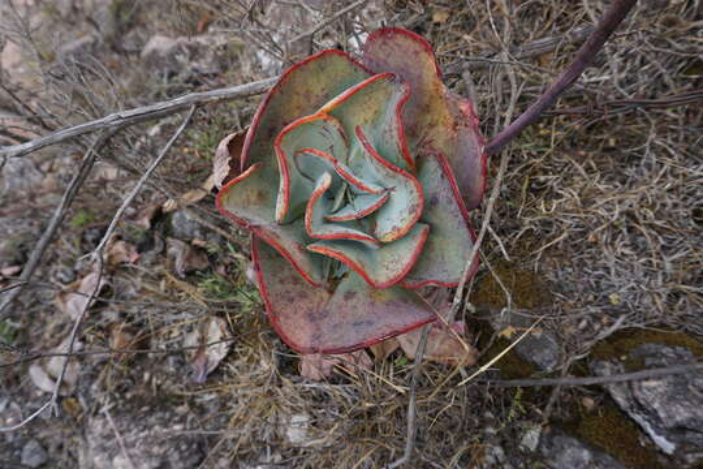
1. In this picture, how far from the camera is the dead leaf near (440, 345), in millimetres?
461
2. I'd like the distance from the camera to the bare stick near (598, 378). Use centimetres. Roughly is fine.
42
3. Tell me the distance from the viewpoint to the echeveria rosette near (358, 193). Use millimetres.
385
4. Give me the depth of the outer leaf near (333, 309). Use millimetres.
378
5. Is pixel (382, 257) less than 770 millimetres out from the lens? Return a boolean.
true
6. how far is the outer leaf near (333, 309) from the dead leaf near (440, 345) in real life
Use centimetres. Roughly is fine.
13
